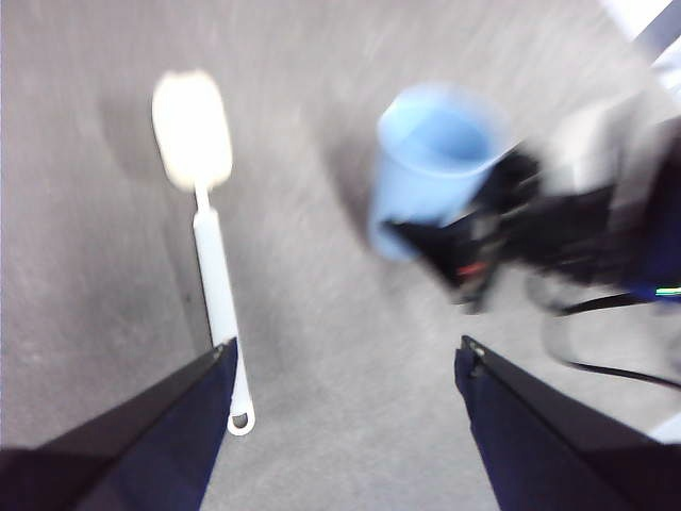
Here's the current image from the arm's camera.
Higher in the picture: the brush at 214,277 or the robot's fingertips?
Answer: the brush at 214,277
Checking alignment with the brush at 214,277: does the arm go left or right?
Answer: left
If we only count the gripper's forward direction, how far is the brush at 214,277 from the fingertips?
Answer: around 21.5cm
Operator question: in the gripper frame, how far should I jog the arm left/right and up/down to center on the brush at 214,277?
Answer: left 9.9cm, down 6.8cm
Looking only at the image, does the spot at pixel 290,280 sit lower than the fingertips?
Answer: no
